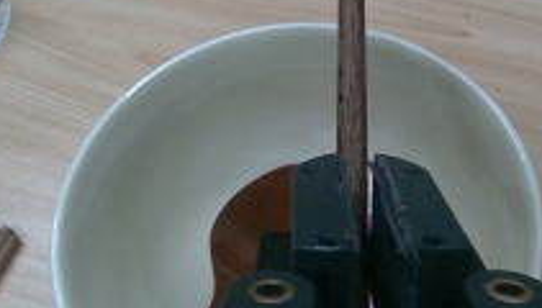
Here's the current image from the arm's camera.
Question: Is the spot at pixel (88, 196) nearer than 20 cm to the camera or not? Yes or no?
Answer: Yes

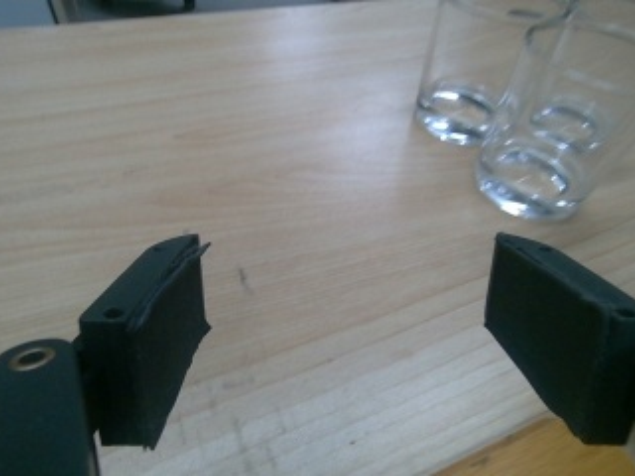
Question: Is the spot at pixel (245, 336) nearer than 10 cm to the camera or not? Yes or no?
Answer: No

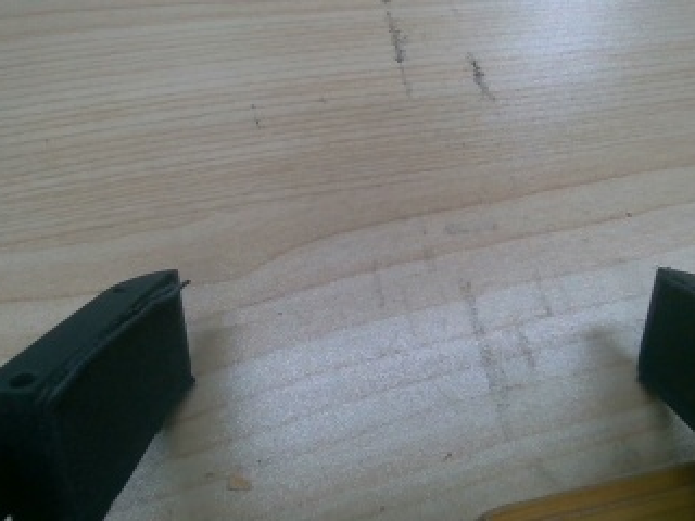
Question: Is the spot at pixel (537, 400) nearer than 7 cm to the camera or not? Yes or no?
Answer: No

